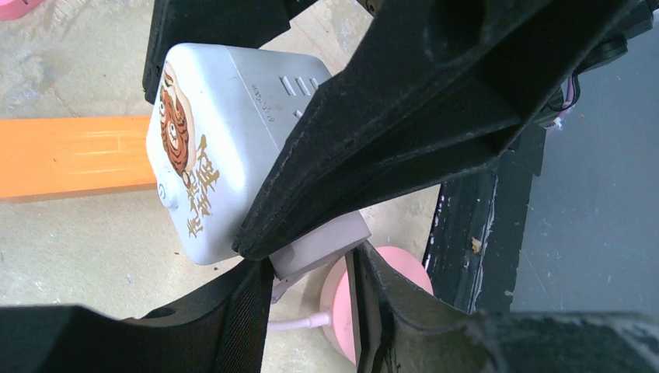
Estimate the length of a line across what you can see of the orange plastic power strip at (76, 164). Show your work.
Physical size ≈ 5.1 cm
Edges: (75, 118), (77, 195)
Size in pixels = √((77 − 75)² + (195 − 118)²) = 77 px
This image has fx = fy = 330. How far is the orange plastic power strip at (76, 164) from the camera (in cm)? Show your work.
Distance = focal length × physical size ÷ size in pixels = 330 × 5.1 ÷ 77 = 21.9 cm
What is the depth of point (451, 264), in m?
0.340
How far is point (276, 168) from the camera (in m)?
0.073
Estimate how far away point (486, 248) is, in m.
0.354
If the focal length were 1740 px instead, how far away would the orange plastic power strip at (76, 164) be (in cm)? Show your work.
Distance = focal length × physical size ÷ size in pixels = 1740 × 5.1 ÷ 77 = 115.2 cm
